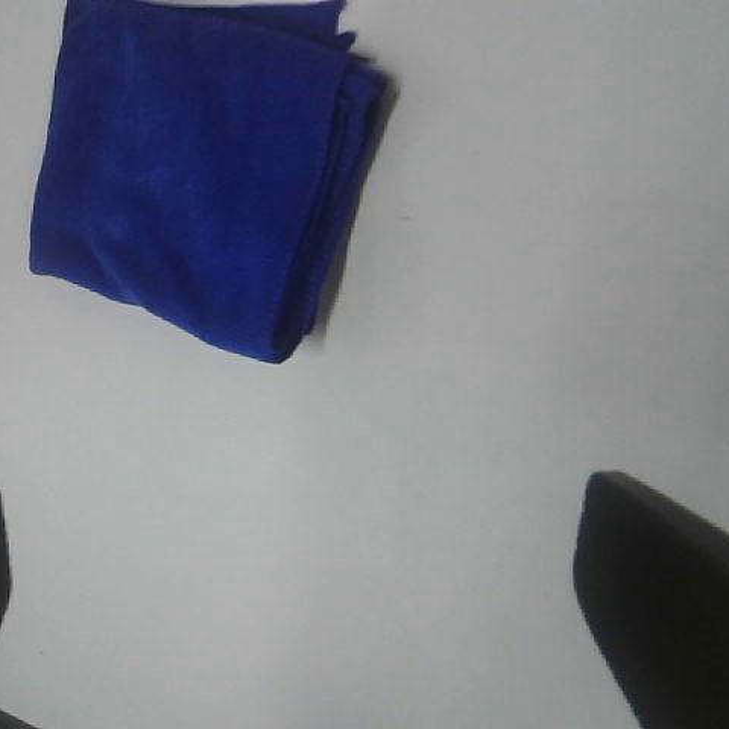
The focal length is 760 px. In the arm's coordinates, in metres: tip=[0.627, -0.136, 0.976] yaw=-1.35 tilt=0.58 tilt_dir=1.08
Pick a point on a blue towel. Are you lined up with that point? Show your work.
Blue towel: pixel (213, 129)
Where the gripper would land: (514, 412)
Offset right in the picture ≈ -0.137 m
Offset up in the picture ≈ 0.132 m
Picture right, in the arm's axes = (cos(yaw), sin(yaw)) = (cos(-1.35), sin(-1.35)) = (0.219, -0.976)
Picture up, in the arm's axes = (-sin(yaw), cos(yaw)) = (0.976, 0.219)
Move = offset right * picture right + offset up * picture up = -0.137 * (0.219, -0.976) + 0.132 * (0.976, 0.219) = (0.099, 0.163) m
Goal = tip + move = (0.627, -0.136) + (0.099, 0.163) = (0.726, 0.027) m
Distance to move = sqrt(0.099^2 + 0.163^2) = 0.191 m
Lined up (within 0.02 m)? 0.191 >= 0.02, so no
